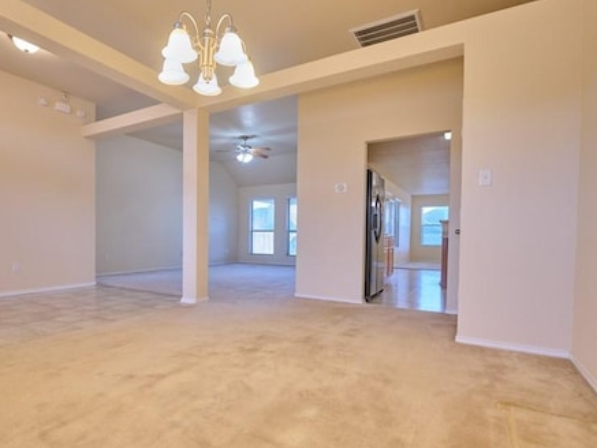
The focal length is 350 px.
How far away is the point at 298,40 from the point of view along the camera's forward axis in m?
4.07

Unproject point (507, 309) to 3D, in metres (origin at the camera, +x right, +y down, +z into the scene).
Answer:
(1.63, 0.69, 3.00)

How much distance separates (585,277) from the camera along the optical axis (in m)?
2.56

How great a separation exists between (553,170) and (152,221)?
7.58 m

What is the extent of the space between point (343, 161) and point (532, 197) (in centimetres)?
238

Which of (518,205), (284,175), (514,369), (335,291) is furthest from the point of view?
(284,175)

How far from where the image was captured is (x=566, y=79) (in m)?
2.91

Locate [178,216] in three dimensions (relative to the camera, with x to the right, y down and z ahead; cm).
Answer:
(-320, -18, 893)

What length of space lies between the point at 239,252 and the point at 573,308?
30.7 ft

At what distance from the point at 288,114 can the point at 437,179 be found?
512 centimetres

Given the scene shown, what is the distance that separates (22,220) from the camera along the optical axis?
4821 mm

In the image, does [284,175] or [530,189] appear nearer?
[530,189]

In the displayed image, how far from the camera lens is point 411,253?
494 inches

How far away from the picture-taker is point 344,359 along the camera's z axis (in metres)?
2.54

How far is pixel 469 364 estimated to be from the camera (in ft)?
8.44

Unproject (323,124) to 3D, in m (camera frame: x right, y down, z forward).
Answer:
(0.30, -1.36, 5.08)

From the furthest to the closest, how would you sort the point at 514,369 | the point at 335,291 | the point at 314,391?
the point at 335,291
the point at 514,369
the point at 314,391

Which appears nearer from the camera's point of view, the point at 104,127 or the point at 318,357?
the point at 318,357

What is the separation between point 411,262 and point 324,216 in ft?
25.2

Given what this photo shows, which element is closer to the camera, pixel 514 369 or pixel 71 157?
pixel 514 369

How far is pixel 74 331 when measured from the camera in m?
2.97

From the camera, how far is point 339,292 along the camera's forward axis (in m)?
4.85

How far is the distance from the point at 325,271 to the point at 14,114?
5.08m
